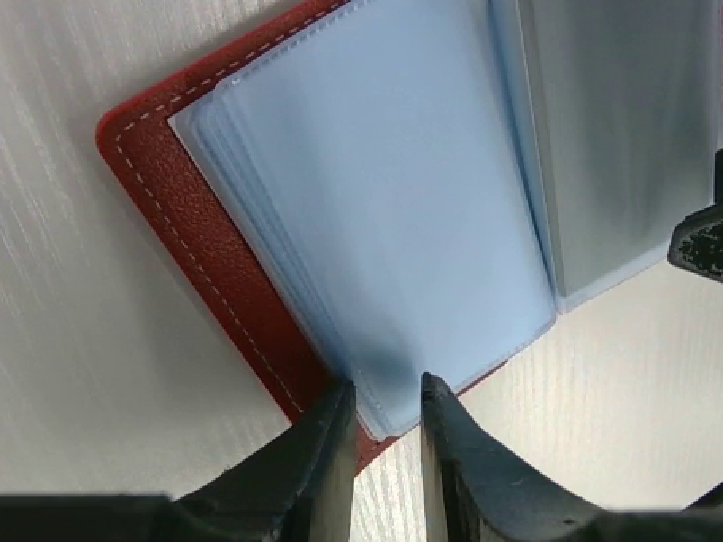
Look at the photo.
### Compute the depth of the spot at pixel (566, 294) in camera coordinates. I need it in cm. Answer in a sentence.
Relative to the camera, the spot at pixel (566, 294) sits at a depth of 16.8 cm.

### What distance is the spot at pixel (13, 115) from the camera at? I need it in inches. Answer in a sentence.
The range from the camera to the spot at pixel (13, 115) is 4.0 in.

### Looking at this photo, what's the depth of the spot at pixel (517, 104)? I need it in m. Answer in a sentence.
The distance from the camera to the spot at pixel (517, 104) is 0.141 m.

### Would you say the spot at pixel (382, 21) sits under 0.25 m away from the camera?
Yes

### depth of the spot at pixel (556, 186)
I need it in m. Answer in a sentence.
From where the picture was taken, the spot at pixel (556, 186) is about 0.153 m away.

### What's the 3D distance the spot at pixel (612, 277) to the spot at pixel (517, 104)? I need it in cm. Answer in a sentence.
In the real scene, the spot at pixel (612, 277) and the spot at pixel (517, 104) are separated by 6.2 cm, point to point.

